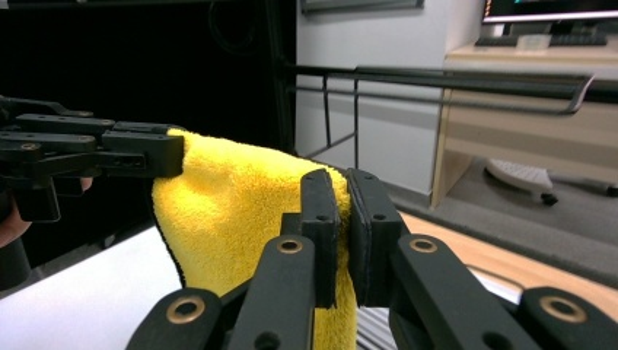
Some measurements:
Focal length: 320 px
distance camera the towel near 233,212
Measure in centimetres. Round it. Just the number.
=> 14
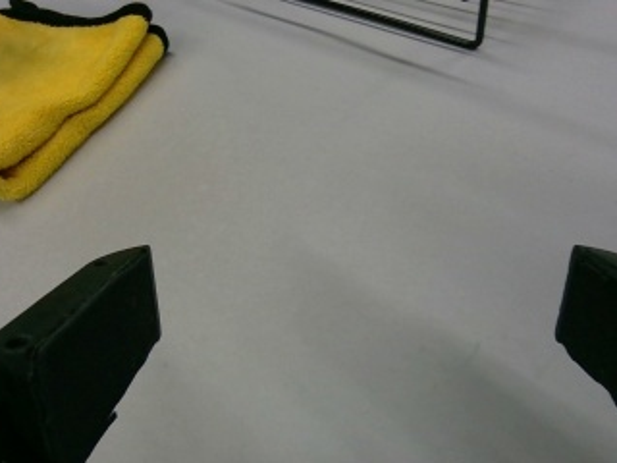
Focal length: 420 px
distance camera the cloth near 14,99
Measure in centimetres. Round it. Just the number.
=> 25
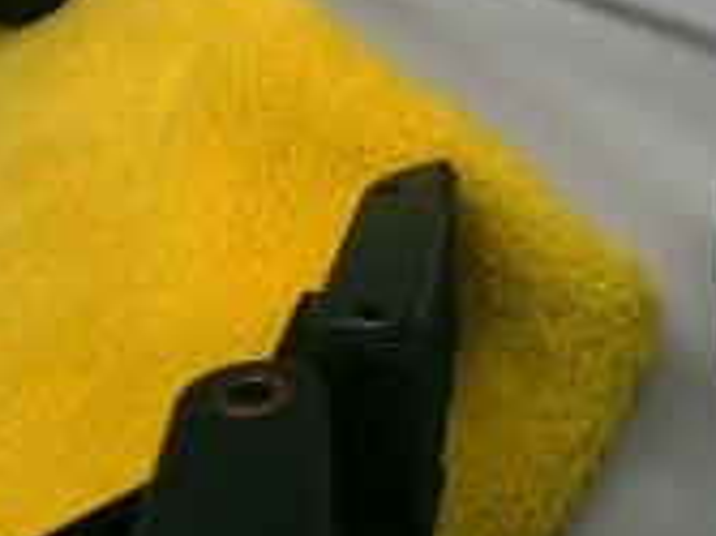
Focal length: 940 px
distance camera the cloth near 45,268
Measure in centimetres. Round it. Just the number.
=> 13
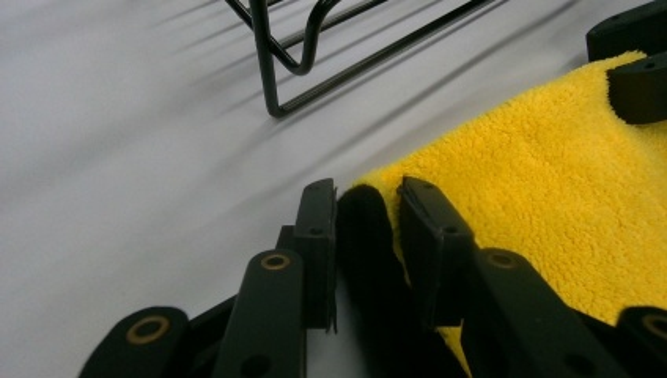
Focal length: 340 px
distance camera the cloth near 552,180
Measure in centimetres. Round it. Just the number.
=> 10
